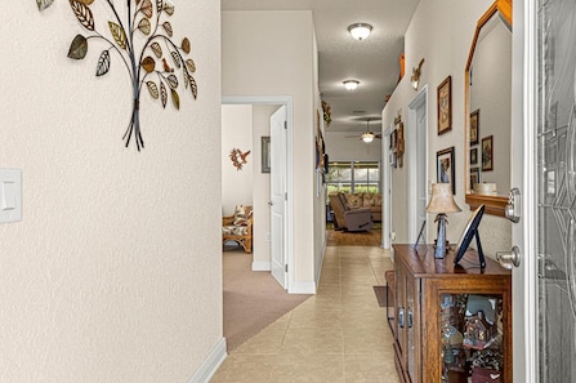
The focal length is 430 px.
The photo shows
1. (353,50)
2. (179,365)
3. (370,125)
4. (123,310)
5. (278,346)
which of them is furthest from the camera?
(370,125)

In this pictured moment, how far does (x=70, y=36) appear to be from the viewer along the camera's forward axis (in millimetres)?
1250

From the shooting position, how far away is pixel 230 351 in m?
2.81

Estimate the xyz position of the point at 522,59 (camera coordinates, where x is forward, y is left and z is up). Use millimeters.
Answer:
(1114, -642, 360)

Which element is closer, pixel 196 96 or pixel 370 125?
pixel 196 96

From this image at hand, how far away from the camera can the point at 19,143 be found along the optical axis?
3.50 feet

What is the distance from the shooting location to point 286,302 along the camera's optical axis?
12.9 feet

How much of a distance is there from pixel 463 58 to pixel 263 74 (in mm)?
2203

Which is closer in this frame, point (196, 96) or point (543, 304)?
point (543, 304)

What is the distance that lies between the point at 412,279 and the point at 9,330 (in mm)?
1359

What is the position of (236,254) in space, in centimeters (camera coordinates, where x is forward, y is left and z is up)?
(672, 76, -96)

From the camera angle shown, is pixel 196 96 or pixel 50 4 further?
pixel 196 96

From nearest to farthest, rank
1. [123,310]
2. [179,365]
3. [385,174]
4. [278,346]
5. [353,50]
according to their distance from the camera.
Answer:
[123,310]
[179,365]
[278,346]
[353,50]
[385,174]

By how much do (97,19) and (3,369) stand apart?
973 millimetres

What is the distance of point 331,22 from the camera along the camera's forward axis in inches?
178

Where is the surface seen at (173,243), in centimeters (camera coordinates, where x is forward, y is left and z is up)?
(196, 49, -22)

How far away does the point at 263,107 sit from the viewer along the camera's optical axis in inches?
221

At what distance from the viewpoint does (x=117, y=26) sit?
1.50 meters

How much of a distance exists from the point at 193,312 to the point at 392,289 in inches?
50.6

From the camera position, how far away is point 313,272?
4.28 m

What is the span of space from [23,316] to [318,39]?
4.65 metres

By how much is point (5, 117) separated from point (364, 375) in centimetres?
205

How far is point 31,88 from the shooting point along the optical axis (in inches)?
43.4
